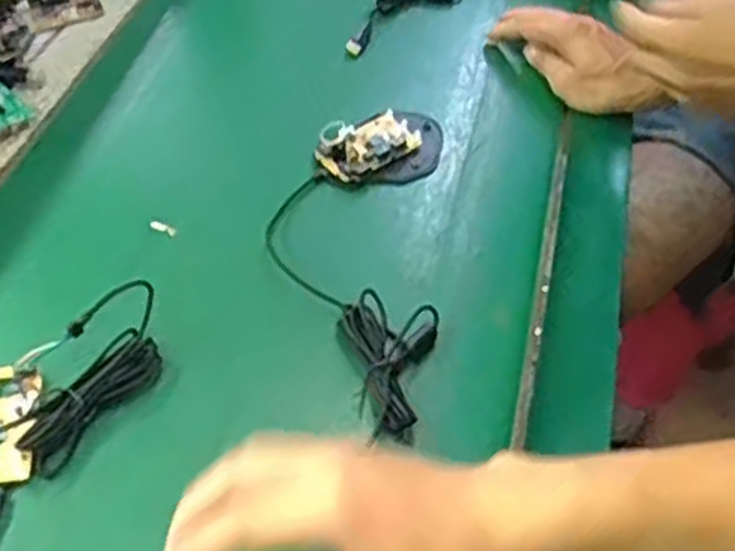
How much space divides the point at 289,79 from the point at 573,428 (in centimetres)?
45.7

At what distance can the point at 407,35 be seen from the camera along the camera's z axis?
2.747 feet

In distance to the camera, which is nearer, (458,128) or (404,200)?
(404,200)

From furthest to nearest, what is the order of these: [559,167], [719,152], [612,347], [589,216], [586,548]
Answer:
1. [719,152]
2. [559,167]
3. [589,216]
4. [612,347]
5. [586,548]

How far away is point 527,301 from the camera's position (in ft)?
2.027

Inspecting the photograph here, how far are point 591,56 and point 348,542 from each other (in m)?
0.531

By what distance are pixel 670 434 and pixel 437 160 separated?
98.8cm

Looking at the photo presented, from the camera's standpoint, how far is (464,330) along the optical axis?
1.948 feet

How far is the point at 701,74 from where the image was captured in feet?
2.100

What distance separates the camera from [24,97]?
28.59 inches

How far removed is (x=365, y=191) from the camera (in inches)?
26.55

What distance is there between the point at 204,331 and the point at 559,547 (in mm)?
282

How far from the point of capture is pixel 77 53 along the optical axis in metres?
0.793

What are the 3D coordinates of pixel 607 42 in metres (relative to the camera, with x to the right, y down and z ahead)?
(0.204, -0.198, 0.737)

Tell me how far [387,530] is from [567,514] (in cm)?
8.5

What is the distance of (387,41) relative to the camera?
83.2 centimetres

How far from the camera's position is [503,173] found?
71.5 centimetres

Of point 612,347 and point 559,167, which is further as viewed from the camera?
point 559,167

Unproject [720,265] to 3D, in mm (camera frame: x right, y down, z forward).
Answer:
(464, -13, 1145)

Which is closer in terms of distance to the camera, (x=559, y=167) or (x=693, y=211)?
(x=559, y=167)

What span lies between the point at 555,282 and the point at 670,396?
3.437 feet

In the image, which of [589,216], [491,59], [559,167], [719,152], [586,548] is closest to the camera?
[586,548]

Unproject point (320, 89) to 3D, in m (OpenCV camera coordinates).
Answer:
(-0.045, -0.175, 0.815)
